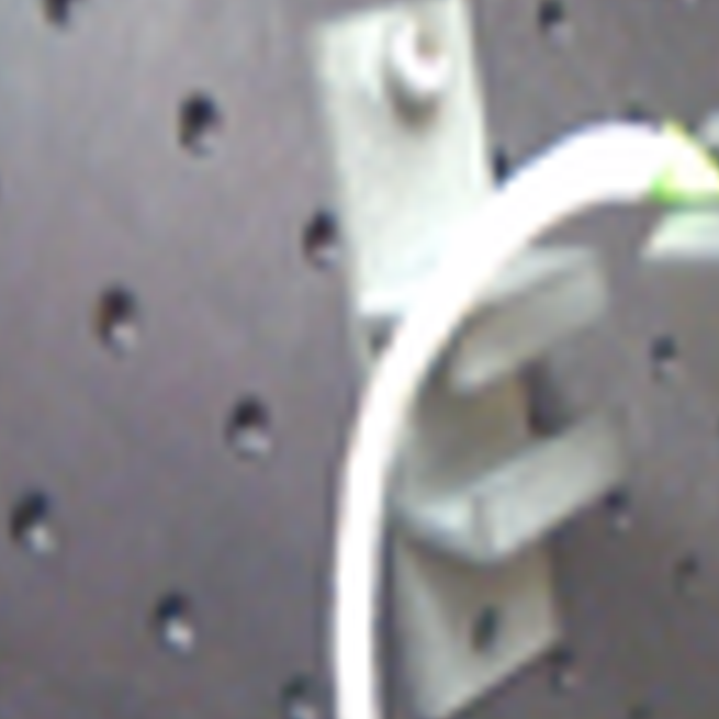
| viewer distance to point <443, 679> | 0.195 metres. |
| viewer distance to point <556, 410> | 0.211 metres. |
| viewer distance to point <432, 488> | 0.190 metres. |
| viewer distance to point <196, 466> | 0.174 metres. |
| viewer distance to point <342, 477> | 0.187 metres. |
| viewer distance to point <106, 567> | 0.167 metres. |
